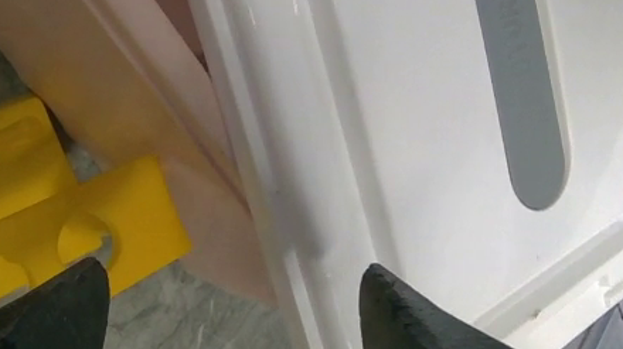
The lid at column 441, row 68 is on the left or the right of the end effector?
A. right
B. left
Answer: A
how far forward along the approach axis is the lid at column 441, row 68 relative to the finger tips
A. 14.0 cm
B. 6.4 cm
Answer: B
